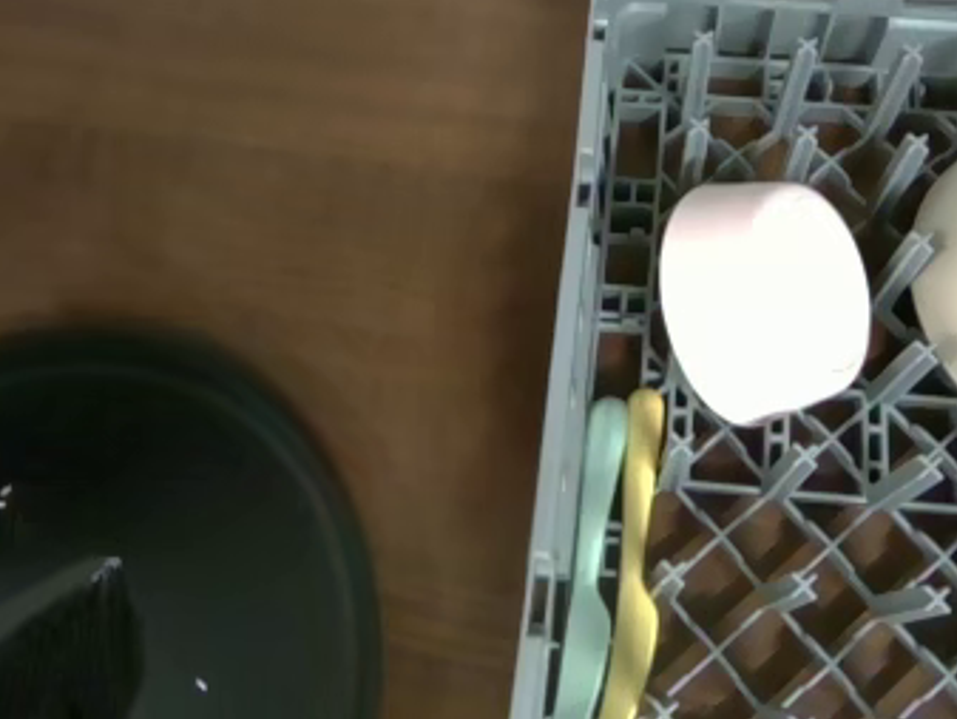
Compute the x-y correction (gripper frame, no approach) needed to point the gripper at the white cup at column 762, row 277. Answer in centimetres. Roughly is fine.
Right: 9 cm, down: 10 cm.
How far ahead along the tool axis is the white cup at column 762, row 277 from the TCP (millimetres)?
Approximately 299 mm.
